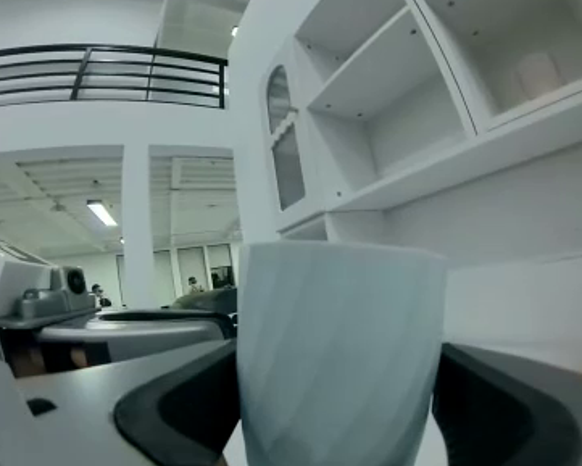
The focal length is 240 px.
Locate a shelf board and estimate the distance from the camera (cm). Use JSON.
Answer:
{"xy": [521, 129], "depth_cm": 23.1}

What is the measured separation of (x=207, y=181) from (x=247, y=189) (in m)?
1.50

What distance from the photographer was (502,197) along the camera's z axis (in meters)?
0.42

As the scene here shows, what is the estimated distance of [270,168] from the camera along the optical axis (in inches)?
35.13

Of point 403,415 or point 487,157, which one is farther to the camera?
point 487,157

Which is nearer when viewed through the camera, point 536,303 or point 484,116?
point 484,116

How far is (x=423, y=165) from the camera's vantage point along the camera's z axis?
37.2 centimetres

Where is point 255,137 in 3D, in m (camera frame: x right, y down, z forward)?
(-0.276, -0.708, 1.767)

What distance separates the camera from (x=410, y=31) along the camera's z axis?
39.2 cm

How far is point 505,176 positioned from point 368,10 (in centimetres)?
67.5

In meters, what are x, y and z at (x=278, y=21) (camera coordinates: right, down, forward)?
(-0.139, -1.459, 1.388)

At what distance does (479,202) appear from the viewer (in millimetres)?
474

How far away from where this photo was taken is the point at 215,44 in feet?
10.96

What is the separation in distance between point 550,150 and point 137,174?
2493 millimetres

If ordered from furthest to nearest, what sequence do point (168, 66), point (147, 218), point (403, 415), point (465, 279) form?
point (168, 66) > point (147, 218) > point (465, 279) > point (403, 415)

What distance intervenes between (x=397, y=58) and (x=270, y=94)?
532 mm

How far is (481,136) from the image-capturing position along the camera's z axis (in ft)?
0.90

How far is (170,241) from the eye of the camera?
4994mm
